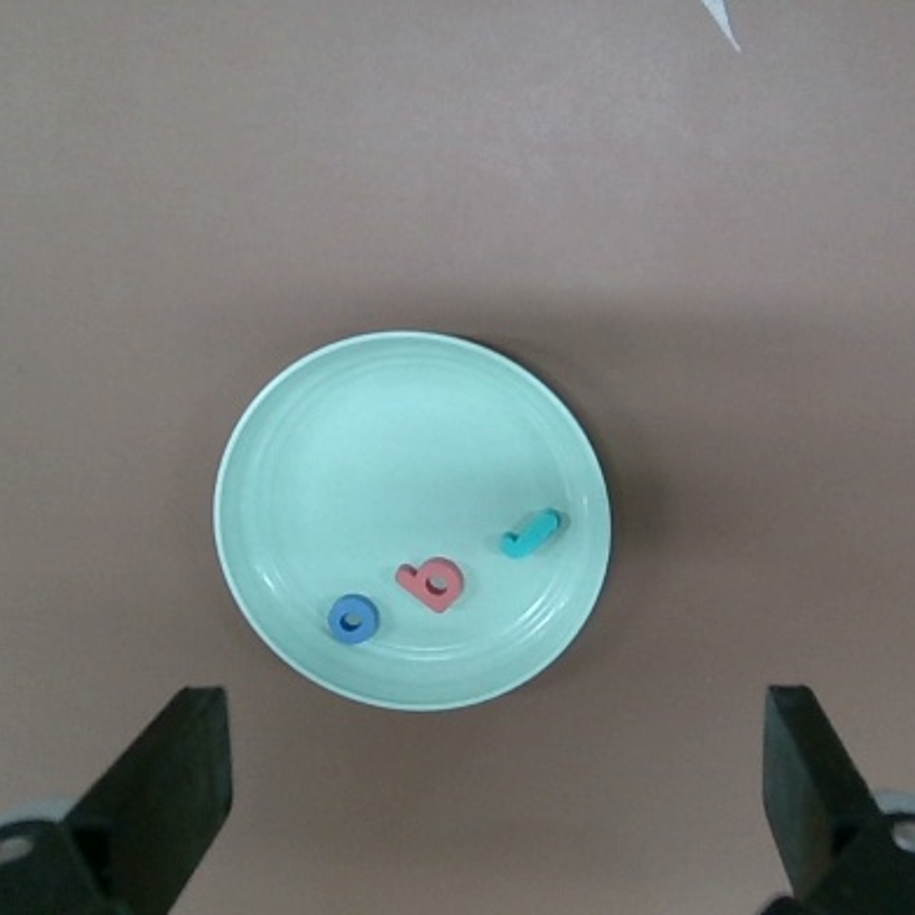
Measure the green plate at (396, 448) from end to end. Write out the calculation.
True size ≈ 19.6 cm
Edges: (216, 521), (609, 521)
Size in pixels = 609 - 216 = 393 px
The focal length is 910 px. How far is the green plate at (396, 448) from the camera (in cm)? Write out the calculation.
Distance from the camera = focal length * true size / size in pixels = 910 * 19.6 / 393 = 45.4 cm
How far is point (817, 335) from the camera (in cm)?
45.0
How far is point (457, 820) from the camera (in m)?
0.507
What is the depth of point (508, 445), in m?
0.461
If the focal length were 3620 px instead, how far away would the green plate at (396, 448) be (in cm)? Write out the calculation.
Distance from the camera = focal length * true size / size in pixels = 3620 * 19.6 / 393 = 180.5 cm
